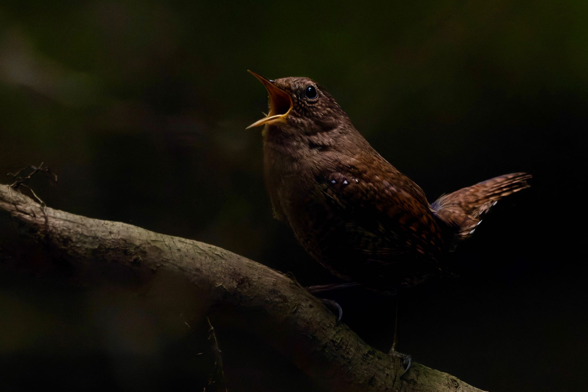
(1) What's the z-distance of the spot at pixel <190, 261> from the camera in cm?
Solution: 12.1 cm
(2) What's the camera depth reading for the brown bird located at <360, 196> in cm?
Solution: 13.6 cm
(3) What distance is the spot at pixel <270, 306> from the camera at in cm?
Solution: 13.0 cm
(4) the depth at the spot at pixel <470, 247> in cm?
Solution: 16.8 cm
(5) depth of the spot at pixel <575, 50>
Use cm.
Solution: 16.3 cm
(6) Length of the straight line joining the brown bird located at <360, 196> and the spot at pixel <575, 50> in cm?
Solution: 8.4 cm
